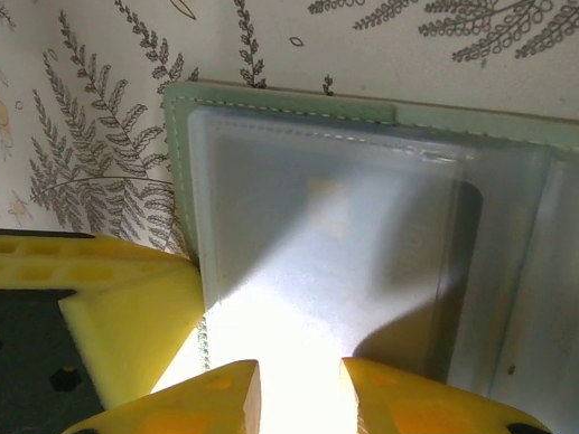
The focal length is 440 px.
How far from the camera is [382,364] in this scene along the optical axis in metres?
0.093

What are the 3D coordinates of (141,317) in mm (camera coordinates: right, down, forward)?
(-35, 24, 105)

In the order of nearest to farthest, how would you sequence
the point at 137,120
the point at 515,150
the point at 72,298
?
the point at 515,150 < the point at 72,298 < the point at 137,120

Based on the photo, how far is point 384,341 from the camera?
0.086 metres

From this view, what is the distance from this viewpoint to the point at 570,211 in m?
0.061

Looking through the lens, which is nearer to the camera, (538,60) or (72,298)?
(538,60)

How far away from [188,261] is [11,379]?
0.165 ft

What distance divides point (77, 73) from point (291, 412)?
0.391 feet

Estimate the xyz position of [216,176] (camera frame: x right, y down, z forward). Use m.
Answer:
(-0.016, -0.009, 0.098)

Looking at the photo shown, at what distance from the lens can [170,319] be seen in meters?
0.113

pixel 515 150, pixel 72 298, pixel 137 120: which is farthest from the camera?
pixel 137 120

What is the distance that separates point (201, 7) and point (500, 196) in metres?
0.076

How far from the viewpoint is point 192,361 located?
149mm

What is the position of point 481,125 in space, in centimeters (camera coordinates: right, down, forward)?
(3.1, -1.5, 7.0)

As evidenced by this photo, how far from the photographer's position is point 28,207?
0.641 feet

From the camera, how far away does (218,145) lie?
0.095 metres

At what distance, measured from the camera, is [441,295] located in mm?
75

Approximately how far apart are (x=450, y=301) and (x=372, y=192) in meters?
0.023

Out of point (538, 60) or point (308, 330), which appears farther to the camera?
point (308, 330)

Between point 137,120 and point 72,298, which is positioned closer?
point 72,298

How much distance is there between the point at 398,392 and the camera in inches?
2.90

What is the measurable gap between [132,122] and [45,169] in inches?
2.68
